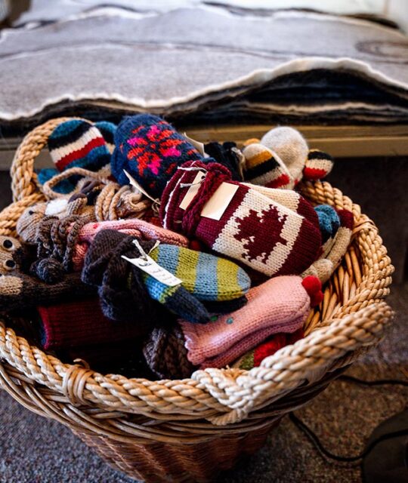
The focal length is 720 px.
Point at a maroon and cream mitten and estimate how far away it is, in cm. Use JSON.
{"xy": [239, 220], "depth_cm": 78.6}
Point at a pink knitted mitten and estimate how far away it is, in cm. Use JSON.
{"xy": [250, 321], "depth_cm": 74.4}
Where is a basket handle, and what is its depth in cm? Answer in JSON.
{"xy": [29, 159], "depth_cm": 95.5}
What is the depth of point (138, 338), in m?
0.800
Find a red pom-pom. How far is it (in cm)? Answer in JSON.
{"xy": [313, 289], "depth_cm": 76.7}
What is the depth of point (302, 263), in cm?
80.4
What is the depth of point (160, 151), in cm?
85.2
